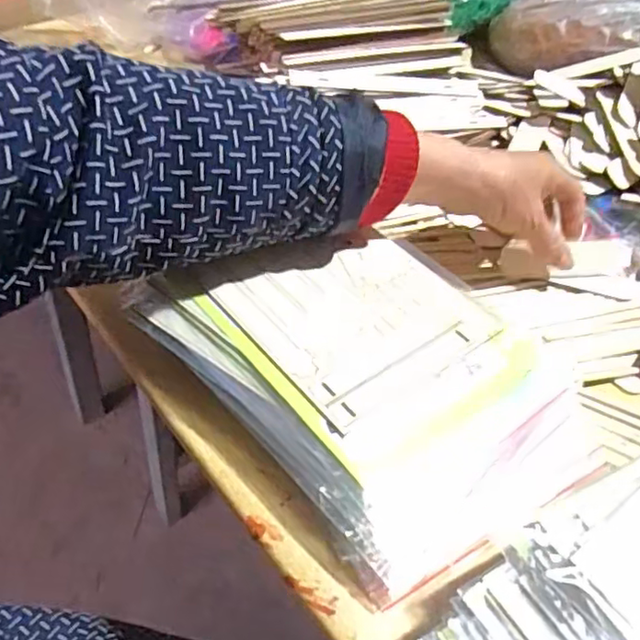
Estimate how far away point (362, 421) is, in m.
0.346
